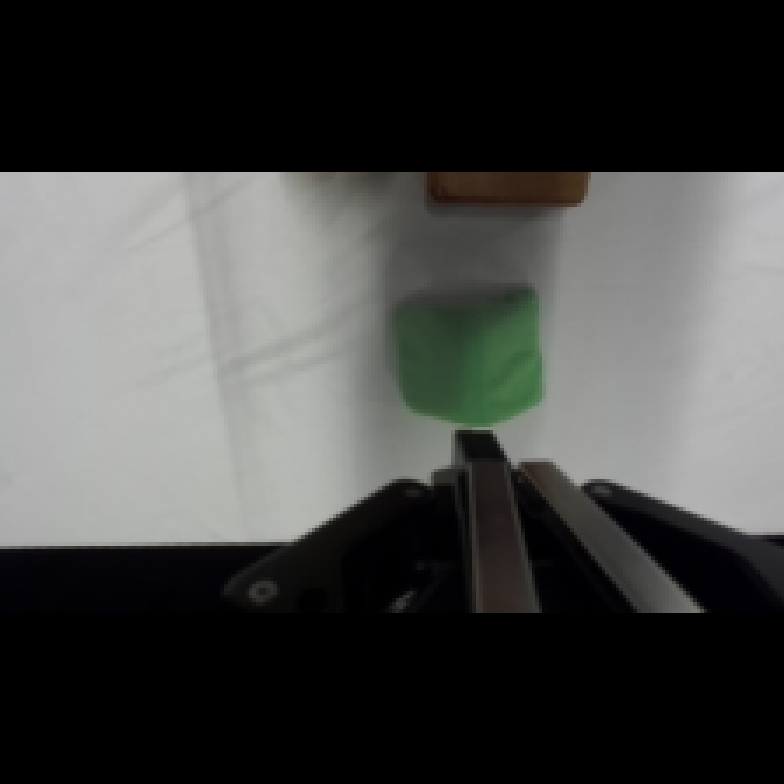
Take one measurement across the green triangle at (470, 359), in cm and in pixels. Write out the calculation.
Real size ~ 9.7 cm
Edges: (398, 367), (540, 352)
Size in the image = sqrt((540 - 398)**2 + (367 - 352)**2) = 143 px
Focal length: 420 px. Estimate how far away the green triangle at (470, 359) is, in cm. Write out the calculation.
Distance from the camera = focal length * real size / size in the image = 420 * 9.7 / 143 = 28.5 cm
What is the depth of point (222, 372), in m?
0.312
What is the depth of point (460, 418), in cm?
28.1
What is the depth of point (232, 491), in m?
0.347
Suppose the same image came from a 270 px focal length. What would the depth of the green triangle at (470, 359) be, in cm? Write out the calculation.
Distance from the camera = focal length * real size / size in the image = 270 * 9.7 / 143 = 18.3 cm
